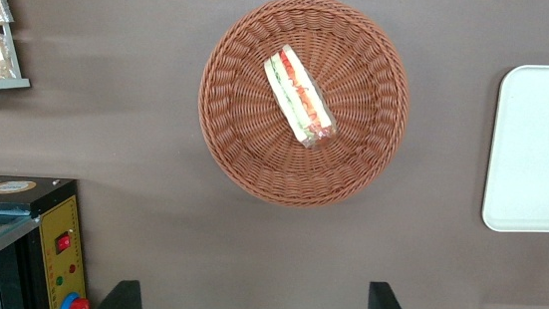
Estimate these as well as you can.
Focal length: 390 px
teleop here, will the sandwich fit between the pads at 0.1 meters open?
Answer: Yes.
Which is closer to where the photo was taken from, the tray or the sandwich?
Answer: The sandwich.
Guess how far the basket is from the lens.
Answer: 0.589 meters.
